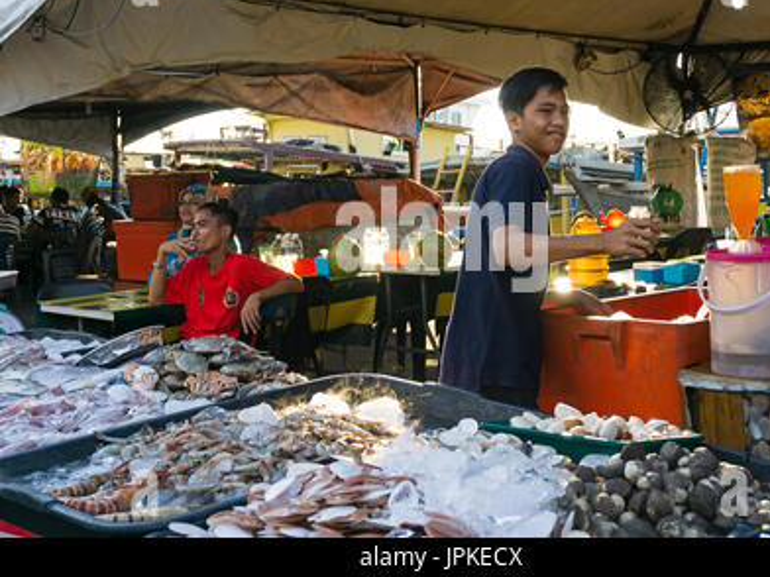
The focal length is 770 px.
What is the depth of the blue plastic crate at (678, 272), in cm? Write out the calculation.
Endpoints: (662, 273), (699, 273)
Physical size: about 17.1 cm
Size in pixels = 699 - 662 = 37 px
Depth = focal length * physical size / size in pixels = 770 * 17.1 / 37 = 355.9 cm
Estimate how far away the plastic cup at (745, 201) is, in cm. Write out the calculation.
Endpoints: (742, 164), (742, 239)
Physical size: about 22.7 cm
Size in pixels = 239 - 164 = 75 px
Depth = focal length * physical size / size in pixels = 770 * 22.7 / 75 = 233.1 cm
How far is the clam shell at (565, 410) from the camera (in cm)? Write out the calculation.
Endpoints: (553, 410), (582, 413)
Physical size: about 7.1 cm
Size in pixels = sqrt((582 - 553)^2 + (413 - 410)^2) = 29 px
Depth = focal length * physical size / size in pixels = 770 * 7.1 / 29 = 188.5 cm
